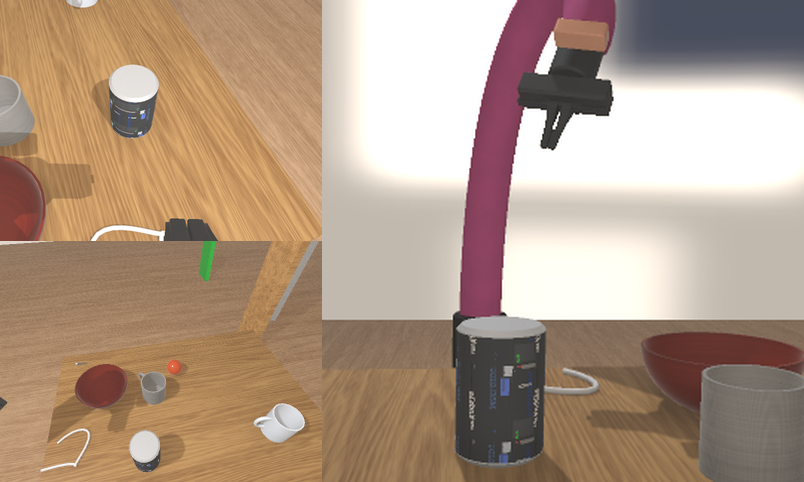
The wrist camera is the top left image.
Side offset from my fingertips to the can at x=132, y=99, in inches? left by 2 inches
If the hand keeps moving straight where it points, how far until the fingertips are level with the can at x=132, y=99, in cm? 25 centimeters
